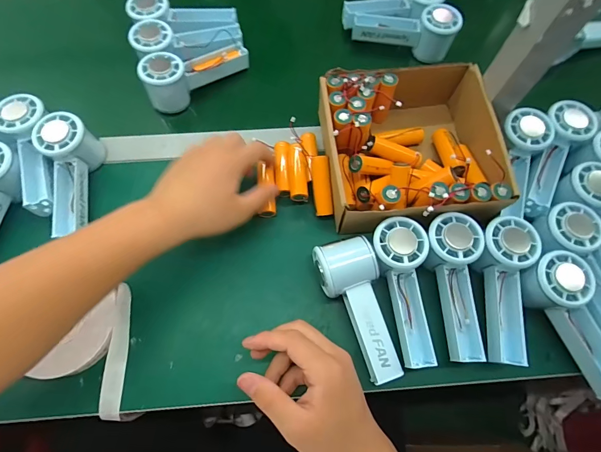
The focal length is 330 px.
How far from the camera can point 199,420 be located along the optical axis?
0.610m

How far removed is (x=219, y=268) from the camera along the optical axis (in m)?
0.410

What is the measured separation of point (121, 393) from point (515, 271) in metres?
0.434

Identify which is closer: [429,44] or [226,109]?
[429,44]

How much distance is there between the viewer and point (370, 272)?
0.354m

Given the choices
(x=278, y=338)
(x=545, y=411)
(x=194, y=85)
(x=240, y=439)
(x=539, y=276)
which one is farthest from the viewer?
(x=545, y=411)

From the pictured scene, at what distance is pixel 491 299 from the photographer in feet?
1.184

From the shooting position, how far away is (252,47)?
43.21 inches

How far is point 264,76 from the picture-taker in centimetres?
114.4

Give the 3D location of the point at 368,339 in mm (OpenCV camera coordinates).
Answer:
(70, 117, 343)

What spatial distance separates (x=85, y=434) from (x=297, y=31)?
1133 millimetres

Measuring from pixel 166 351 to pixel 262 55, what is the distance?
1.024 meters

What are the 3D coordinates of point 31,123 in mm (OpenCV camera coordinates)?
(-321, -122, 398)

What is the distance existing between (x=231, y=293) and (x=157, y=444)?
389 mm

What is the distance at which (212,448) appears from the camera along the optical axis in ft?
1.972

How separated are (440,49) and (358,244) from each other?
1.157 ft

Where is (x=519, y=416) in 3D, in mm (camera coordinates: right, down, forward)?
(673, 585, 1027)

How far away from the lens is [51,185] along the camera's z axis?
15.42 inches

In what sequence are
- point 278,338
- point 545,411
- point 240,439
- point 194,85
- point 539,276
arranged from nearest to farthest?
1. point 278,338
2. point 539,276
3. point 194,85
4. point 240,439
5. point 545,411

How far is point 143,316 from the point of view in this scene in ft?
1.246

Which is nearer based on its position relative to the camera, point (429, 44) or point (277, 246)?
point (277, 246)

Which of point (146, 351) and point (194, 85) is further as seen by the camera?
point (194, 85)

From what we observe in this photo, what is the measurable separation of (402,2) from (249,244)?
44.3 centimetres
